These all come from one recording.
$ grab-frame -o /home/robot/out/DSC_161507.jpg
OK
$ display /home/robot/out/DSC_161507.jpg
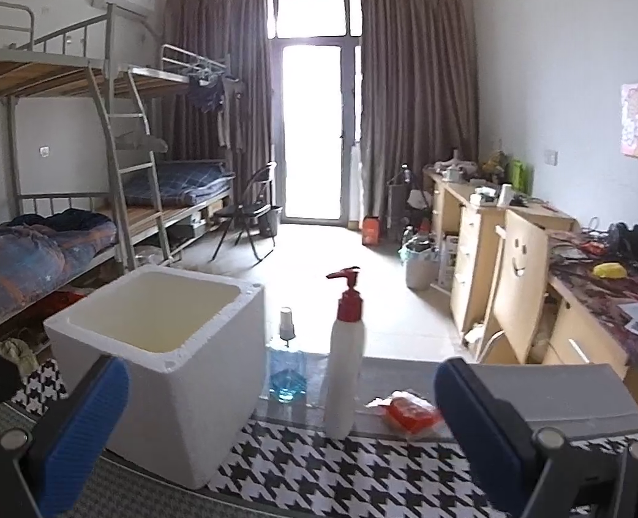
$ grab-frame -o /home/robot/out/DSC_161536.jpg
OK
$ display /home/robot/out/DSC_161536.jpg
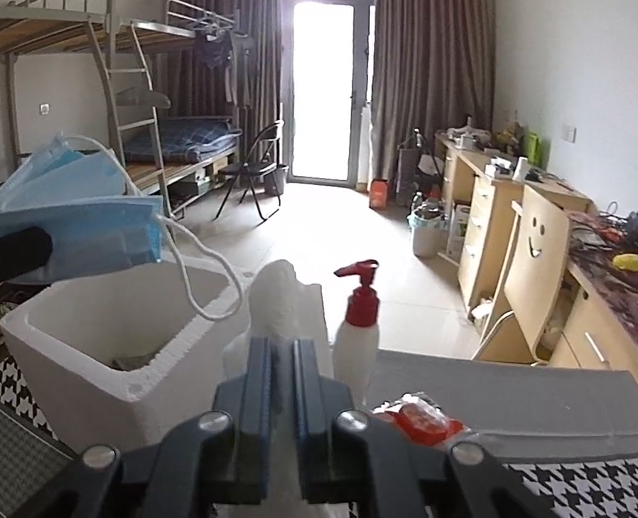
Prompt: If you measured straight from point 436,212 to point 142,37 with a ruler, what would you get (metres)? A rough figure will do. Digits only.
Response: 2.3

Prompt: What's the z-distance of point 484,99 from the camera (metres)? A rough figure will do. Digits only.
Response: 3.1

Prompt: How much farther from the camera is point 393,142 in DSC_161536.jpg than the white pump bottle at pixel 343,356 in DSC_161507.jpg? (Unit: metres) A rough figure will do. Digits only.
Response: 3.0

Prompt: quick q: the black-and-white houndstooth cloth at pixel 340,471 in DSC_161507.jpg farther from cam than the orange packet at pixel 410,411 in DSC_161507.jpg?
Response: No.

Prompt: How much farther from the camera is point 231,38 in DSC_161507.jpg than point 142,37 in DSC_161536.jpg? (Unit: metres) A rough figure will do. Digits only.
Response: 1.3

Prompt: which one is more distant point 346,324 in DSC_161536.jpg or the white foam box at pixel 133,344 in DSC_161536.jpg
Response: white foam box at pixel 133,344 in DSC_161536.jpg

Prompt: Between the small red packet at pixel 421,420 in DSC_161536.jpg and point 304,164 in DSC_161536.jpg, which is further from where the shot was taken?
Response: point 304,164 in DSC_161536.jpg

